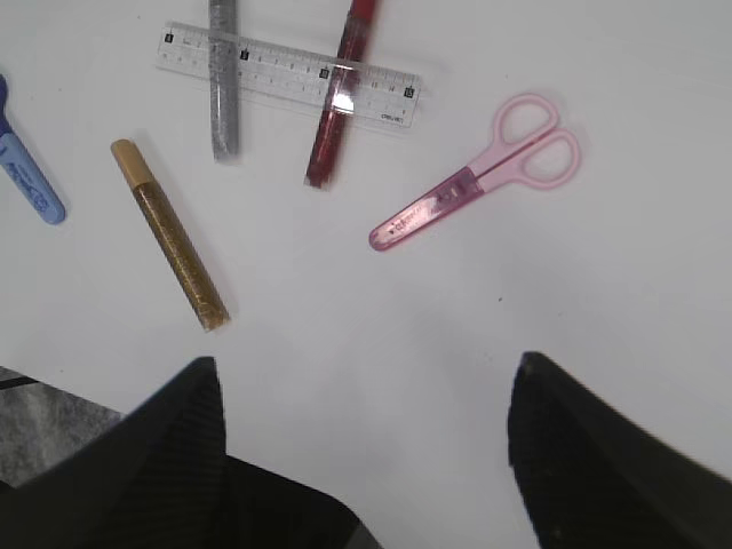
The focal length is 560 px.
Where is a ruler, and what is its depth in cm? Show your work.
Position in the image: (276, 71)
Edges: (282, 100), (293, 49)
Size in the image = sqrt((293 - 282)**2 + (100 - 49)**2) = 52 px
Physical size ~ 2.9 cm
Depth = focal length * physical size / size in the image = 560 * 2.9 / 52 = 31.2 cm
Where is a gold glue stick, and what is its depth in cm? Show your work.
Position in the image: (168, 231)
Edges: (121, 141), (219, 326)
Size in the image = sqrt((219 - 121)**2 + (326 - 141)**2) = 209 px
Physical size ~ 13.0 cm
Depth = focal length * physical size / size in the image = 560 * 13.0 / 209 = 34.8 cm
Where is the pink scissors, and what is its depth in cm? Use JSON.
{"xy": [499, 166], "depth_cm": 30.7}
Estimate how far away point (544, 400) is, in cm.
9.8
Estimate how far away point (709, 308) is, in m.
0.29
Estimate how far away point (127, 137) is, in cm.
36.0
